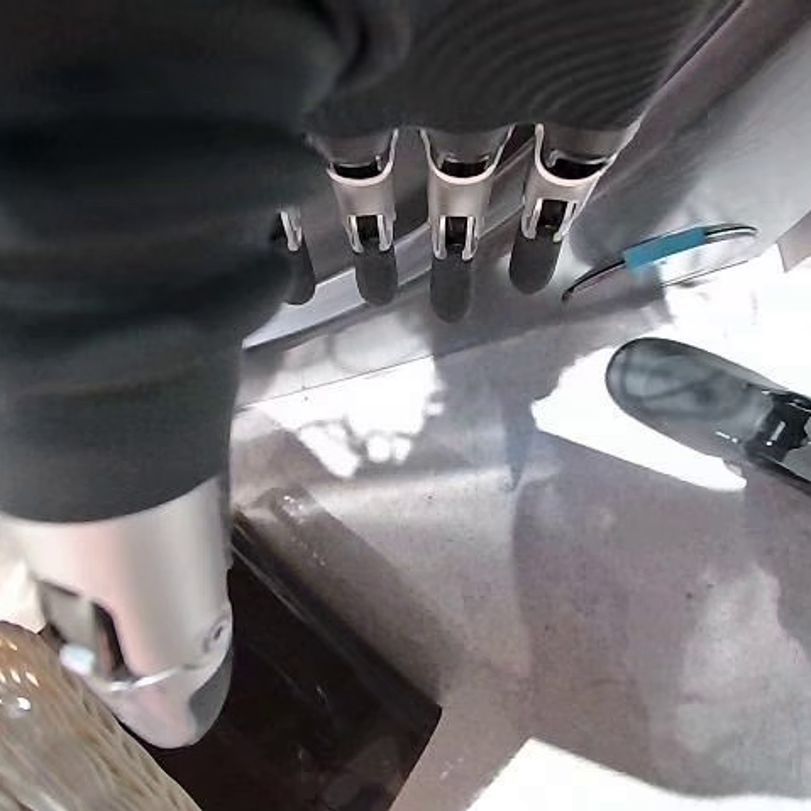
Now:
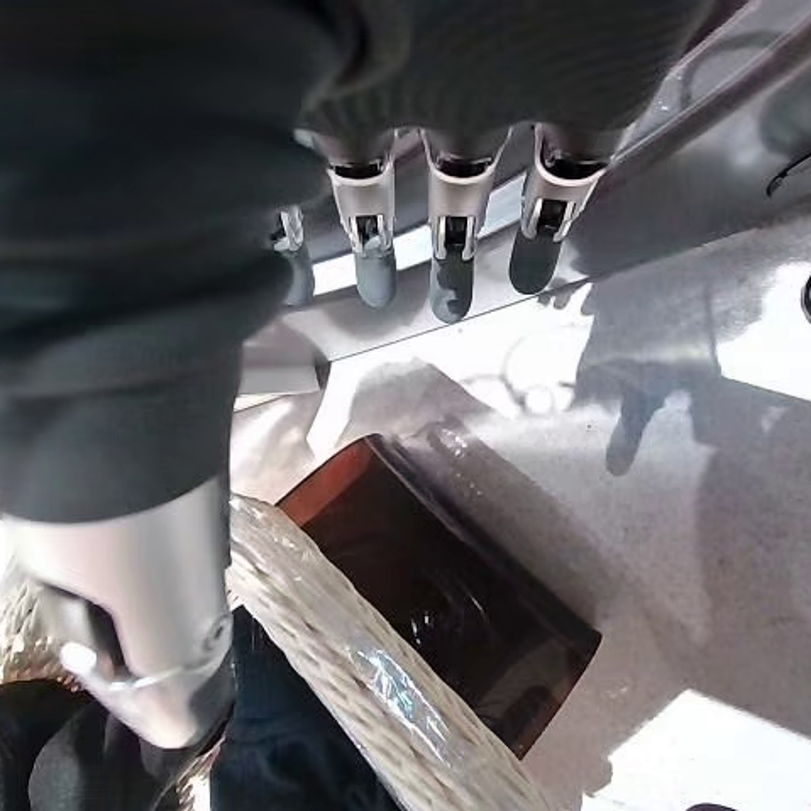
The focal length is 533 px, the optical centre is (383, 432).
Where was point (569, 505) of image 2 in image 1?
[413, 576]
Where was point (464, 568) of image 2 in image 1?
[306, 651]
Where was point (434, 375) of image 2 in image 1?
[280, 441]
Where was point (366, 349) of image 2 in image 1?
hidden
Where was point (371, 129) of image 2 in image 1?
on the gripper
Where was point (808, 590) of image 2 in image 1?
[619, 652]
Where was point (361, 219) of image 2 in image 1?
on the gripper
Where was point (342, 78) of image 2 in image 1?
on the gripper
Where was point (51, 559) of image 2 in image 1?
on the gripper
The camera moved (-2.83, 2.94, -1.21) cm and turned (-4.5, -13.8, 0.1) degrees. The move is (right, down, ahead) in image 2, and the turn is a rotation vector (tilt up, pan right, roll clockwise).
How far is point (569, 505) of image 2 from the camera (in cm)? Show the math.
In image 1: (413, 576)
Lens distortion: small
With the camera's turn undone = (413, 576) rotated by (4.5, 13.8, -0.1) degrees = (545, 537)
Parallax in y = 537 - 505 = 32 px
Pixels from centre = 537 - 432 = 105 px
Depth = (focal length · move down - pixels from centre · move ahead) / parallax = (533 · 2.94 - 105 · (-1.21)) / 32 = (1567.02 - (-127.05)) / 32 = 1694.07 / 32 = 52.9 cm
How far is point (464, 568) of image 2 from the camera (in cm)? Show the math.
In image 1: (306, 651)
Lens distortion: small
With the camera's turn undone = (306, 651) rotated by (4.5, 13.8, -0.1) degrees = (436, 602)
Parallax in y = 602 - 568 = 34 px
Pixels from centre = 602 - 432 = 170 px
Depth = (focal length · move down - pixels from centre · move ahead) / parallax = (533 · 2.94 - 170 · (-1.21)) / 34 = (1567.02 - (-205.7)) / 34 = 1772.72 / 34 = 52.1 cm
